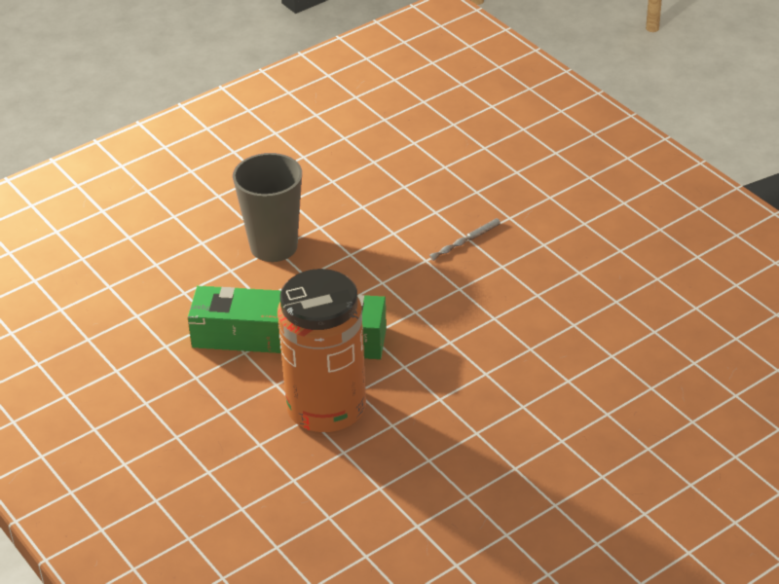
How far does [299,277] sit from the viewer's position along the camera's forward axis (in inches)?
63.12

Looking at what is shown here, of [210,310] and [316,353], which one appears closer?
[316,353]

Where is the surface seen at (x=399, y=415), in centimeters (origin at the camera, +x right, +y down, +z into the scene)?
(1.0, 11.7, 167.6)

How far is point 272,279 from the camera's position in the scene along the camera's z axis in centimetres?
182.5

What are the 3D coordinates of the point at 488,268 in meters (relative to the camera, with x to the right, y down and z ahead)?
(0.102, -0.025, 1.830)

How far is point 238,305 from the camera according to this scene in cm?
173.4

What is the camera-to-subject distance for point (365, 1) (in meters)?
3.80

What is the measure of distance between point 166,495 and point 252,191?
1.238ft

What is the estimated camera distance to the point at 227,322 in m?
1.72

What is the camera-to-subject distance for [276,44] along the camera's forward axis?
368.9 centimetres

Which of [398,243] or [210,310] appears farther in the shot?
[398,243]

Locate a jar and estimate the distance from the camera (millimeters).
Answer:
[322, 349], 1582 millimeters

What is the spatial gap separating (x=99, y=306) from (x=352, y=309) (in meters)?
0.34

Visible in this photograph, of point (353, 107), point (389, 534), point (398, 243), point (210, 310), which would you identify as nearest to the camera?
point (389, 534)

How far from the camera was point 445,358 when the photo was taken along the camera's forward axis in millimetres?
1732

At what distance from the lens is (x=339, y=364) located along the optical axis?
1.60 meters

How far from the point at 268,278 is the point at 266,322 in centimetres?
11.9

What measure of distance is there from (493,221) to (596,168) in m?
0.15
